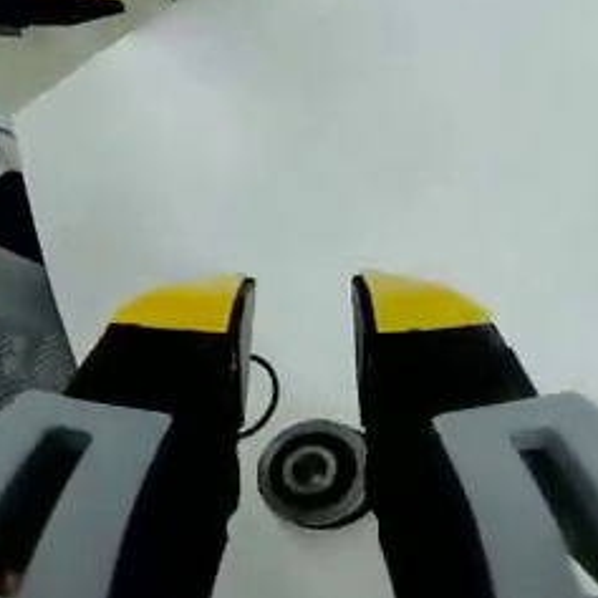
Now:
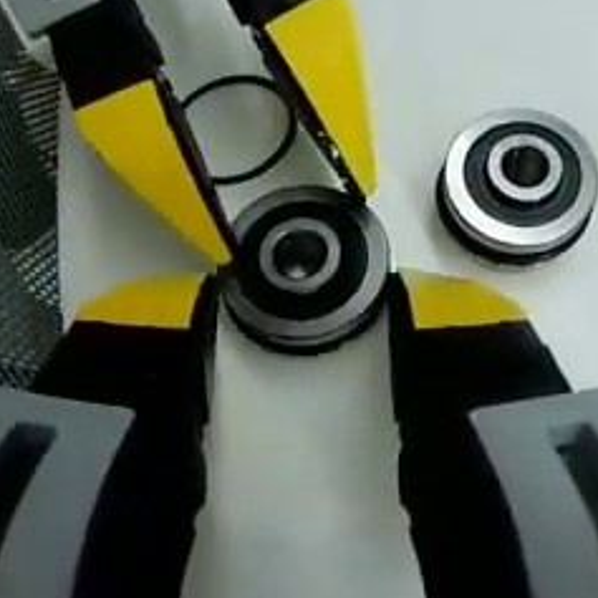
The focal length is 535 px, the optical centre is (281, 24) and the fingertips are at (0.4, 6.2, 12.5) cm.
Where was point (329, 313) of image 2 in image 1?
[339, 500]
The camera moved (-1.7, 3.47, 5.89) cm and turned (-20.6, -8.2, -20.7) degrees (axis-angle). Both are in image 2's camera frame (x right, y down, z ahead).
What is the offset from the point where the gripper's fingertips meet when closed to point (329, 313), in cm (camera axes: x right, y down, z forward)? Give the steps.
Same point in image 1: (339, 500)
Lens distortion: too large to triangulate
Depth by eye ~ 10.7 cm
Right of the camera ~ 1.1 cm
Down from the camera ~ 6.5 cm
Offset = (right, down, depth) - fingertips = (1.1, 6.5, 10.7) - (0.4, 6.2, 12.5) = (0.7, 0.3, -1.8) cm
Is that point where the fingertips would close? yes
